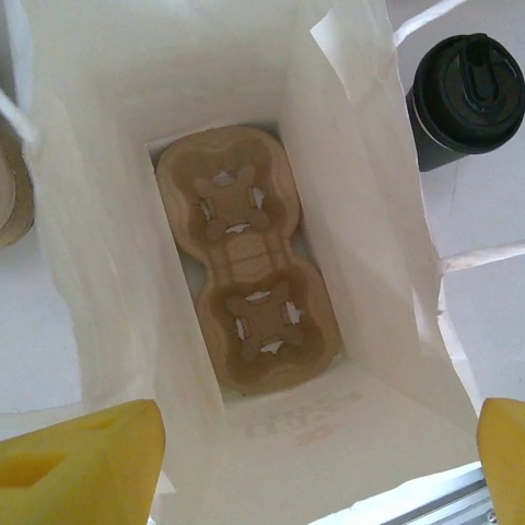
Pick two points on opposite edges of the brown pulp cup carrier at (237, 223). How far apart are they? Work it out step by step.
Real size ≈ 21.3 cm
Edges: (210, 131), (287, 387)
Size in pixels = √((287 - 210)² + (387 - 131)²) = 267 px
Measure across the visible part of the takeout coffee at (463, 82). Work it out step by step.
Real size ≈ 8.7 cm
Edges: (455, 36), (477, 155)
Size in pixels = √((477 - 455)² + (155 - 36)²) = 121 px
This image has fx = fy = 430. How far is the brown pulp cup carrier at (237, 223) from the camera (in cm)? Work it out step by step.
Distance = focal length × real size / size in pixels = 430 × 21.3 / 267 = 34.3 cm
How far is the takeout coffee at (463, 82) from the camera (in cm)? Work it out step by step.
Distance = focal length × real size / size in pixels = 430 × 8.7 / 121 = 30.9 cm
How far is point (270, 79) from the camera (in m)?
0.28
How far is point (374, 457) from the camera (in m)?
0.16
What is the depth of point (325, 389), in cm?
29.9
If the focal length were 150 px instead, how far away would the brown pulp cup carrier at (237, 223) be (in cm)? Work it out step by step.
Distance = focal length × real size / size in pixels = 150 × 21.3 / 267 = 12.0 cm
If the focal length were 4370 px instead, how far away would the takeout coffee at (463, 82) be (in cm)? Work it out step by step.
Distance = focal length × real size / size in pixels = 4370 × 8.7 / 121 = 314.2 cm
